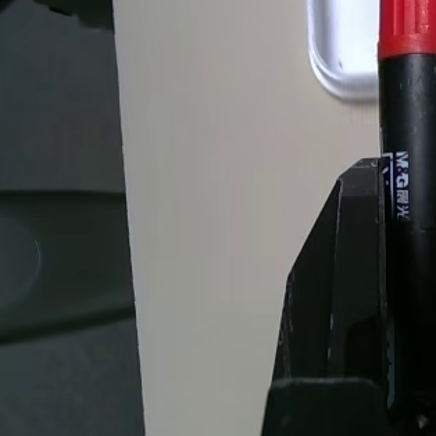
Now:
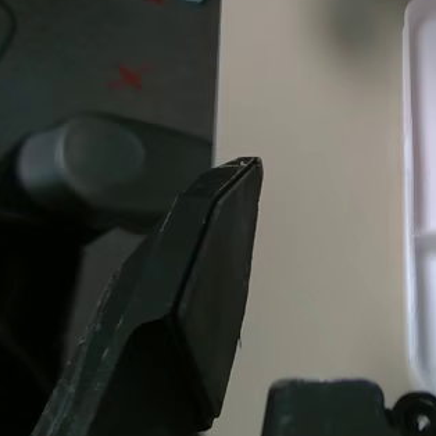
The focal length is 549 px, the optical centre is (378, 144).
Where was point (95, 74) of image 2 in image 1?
out of view
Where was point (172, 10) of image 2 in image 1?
out of view
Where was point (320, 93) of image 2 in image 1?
out of view
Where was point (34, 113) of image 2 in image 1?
out of view
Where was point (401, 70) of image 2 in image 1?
out of view
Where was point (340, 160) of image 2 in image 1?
out of view
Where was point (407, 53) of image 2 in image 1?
out of view
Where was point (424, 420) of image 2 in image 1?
on the gripper
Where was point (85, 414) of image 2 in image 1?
on the gripper
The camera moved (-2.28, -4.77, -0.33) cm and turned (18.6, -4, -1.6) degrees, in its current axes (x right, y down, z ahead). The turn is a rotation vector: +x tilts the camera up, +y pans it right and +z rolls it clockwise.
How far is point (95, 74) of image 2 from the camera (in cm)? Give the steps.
Match in image 1: out of view, so can't triangulate
Depth by eye ≈ 127.4 cm
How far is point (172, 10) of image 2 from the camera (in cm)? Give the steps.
Match in image 1: out of view, so can't triangulate
Depth by eye ≈ 136.2 cm
